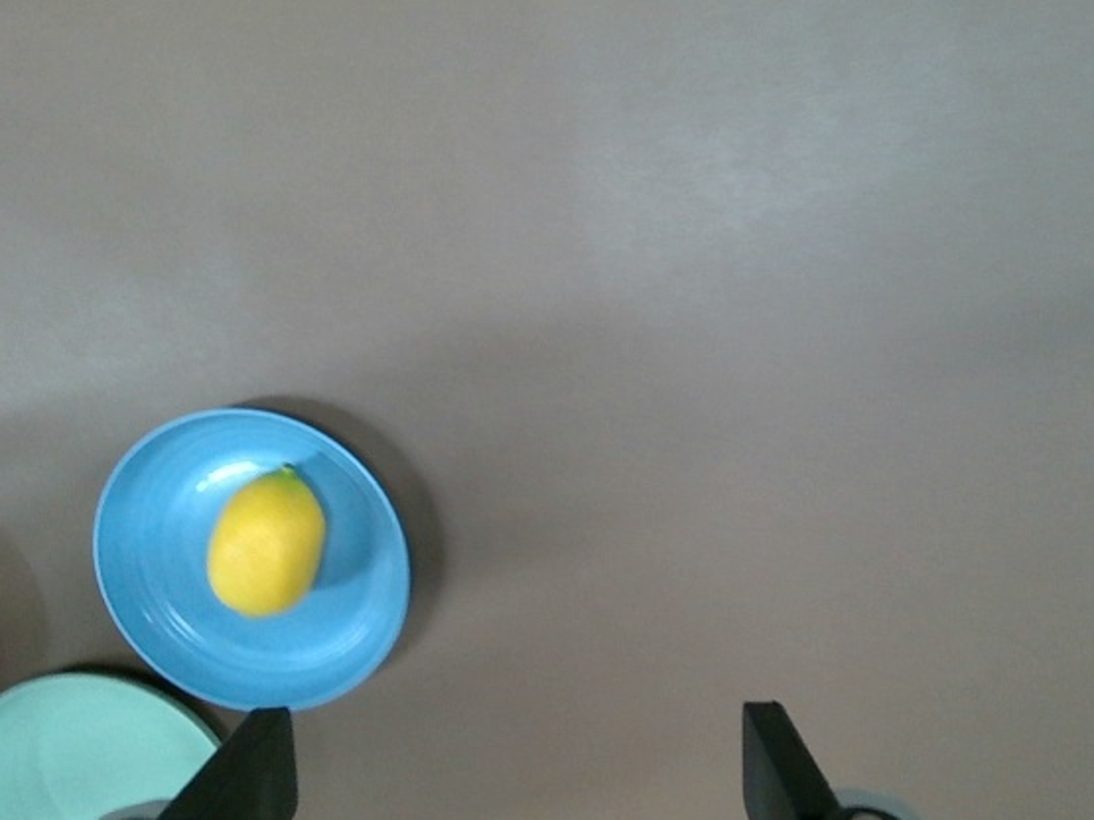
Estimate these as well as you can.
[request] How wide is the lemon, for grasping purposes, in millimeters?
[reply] Roughly 59 mm.
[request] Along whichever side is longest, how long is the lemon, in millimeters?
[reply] Roughly 87 mm.
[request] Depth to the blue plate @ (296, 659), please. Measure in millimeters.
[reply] Roughly 491 mm.
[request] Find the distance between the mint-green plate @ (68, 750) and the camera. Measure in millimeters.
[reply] Roughly 522 mm.
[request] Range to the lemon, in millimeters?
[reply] Roughly 424 mm.
